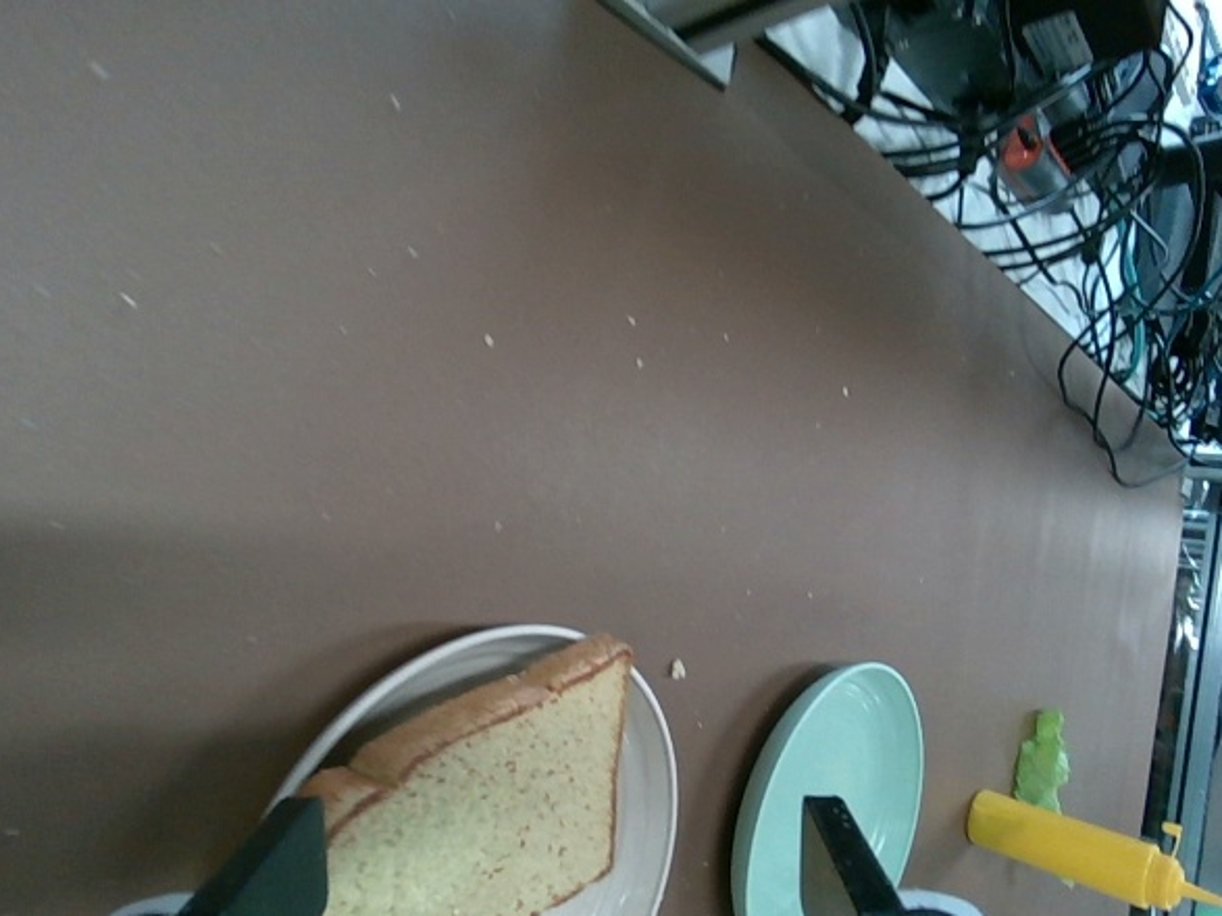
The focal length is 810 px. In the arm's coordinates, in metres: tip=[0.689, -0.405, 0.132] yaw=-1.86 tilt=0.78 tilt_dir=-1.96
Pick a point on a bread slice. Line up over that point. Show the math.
Bread slice: pixel (490, 831)
Where the gripper would land: (287, 655)
Offset right in the picture ≈ 0.046 m
Offset up in the picture ≈ -0.063 m
Picture right, in the arm's axes = (cos(yaw), sin(yaw)) = (cos(-1.86), sin(-1.86)) = (-0.285, -0.958)
Picture up, in the arm's axes = (-sin(yaw), cos(yaw)) = (0.958, -0.285)
Move = offset right × picture right + offset up × picture up = 0.046 × (-0.285, -0.958) + (-0.063) × (0.958, -0.285) = (-0.073, -0.026) m
Goal = tip + move = (0.689, -0.405) + (-0.073, -0.026) = (0.616, -0.431) m
Length of the move = √((-0.073)² + (-0.026)²) = 0.077 m
Lined up already (within 0.02 m)? 0.077 ≥ 0.02, so no
